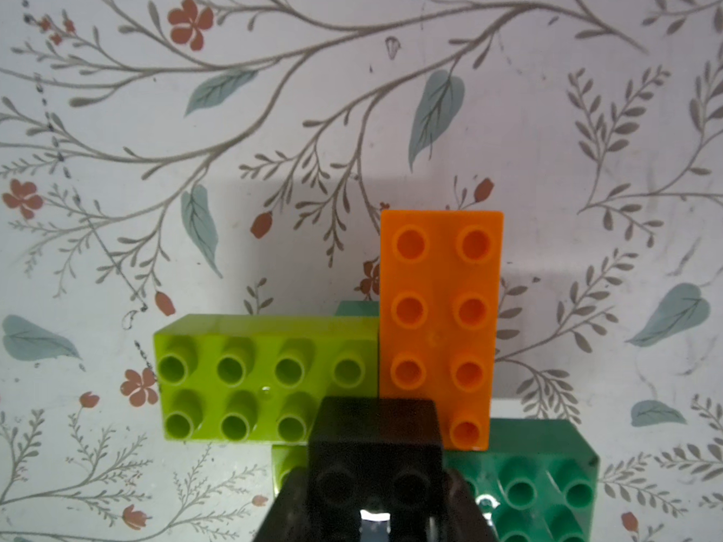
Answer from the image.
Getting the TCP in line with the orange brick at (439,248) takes sixteen millimetres right and fifty-four millimetres up.
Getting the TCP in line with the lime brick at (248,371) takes thirty-seven millimetres left and twenty-one millimetres up.
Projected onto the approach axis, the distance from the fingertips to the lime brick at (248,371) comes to nineteen millimetres.
